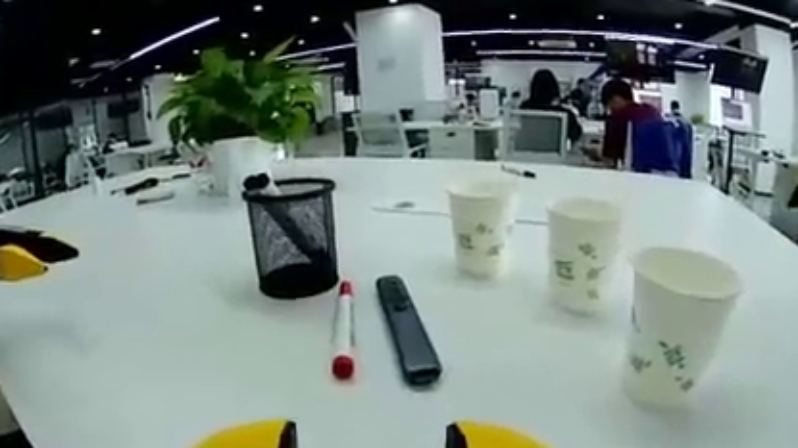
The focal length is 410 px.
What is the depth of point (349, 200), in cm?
73.7
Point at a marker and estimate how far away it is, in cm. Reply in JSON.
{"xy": [341, 339], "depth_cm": 28.3}
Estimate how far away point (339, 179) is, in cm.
96.9
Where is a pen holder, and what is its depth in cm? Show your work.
Location: (291, 220)
Edge pixels: (252, 240), (333, 236)
Size in pixels = sqrt((333 - 252)^2 + (240 - 236)^2) = 81 px
True size ≈ 7.5 cm
Depth = focal length * true size / size in pixels = 410 * 7.5 / 81 = 38.0 cm
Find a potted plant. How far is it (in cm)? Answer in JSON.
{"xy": [239, 108], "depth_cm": 76.0}
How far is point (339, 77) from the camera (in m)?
5.546
